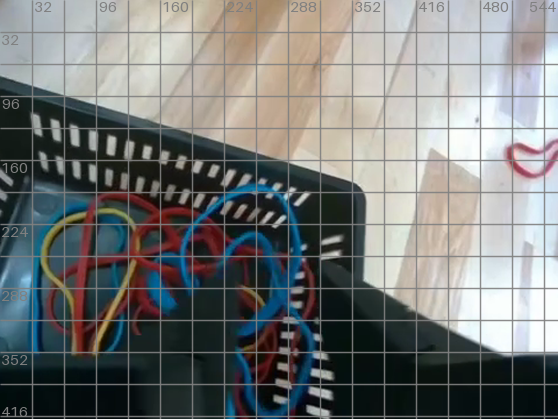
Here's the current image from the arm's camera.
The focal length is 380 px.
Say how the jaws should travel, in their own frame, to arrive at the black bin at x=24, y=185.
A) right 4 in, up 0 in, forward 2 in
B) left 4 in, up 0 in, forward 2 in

B) left 4 in, up 0 in, forward 2 in

